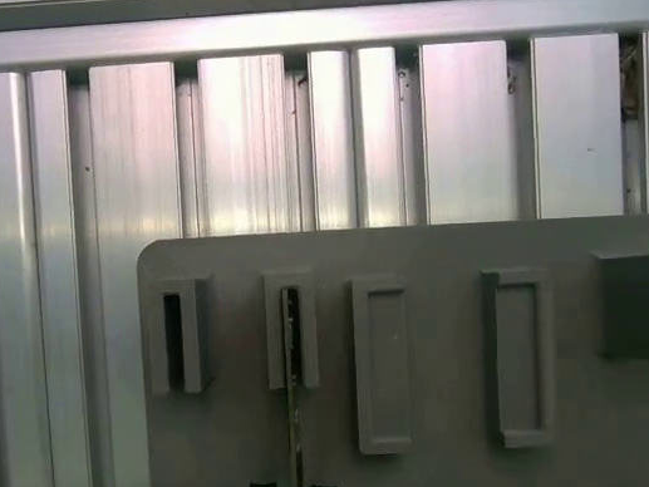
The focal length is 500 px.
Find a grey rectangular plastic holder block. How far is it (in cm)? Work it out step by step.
Position in the image: (520, 318)
Opposite edges: (516, 268), (523, 447)
Size in pixels = √((523 - 516)² + (447 - 268)²) = 179 px
True size ≈ 5.9 cm
Distance from the camera = focal length · true size / size in pixels = 500 · 5.9 / 179 = 16.5 cm
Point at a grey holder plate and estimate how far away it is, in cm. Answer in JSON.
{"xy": [472, 418], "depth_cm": 17.3}
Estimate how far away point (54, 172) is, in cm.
18.1
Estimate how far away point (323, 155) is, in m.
0.179
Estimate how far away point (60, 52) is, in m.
0.179
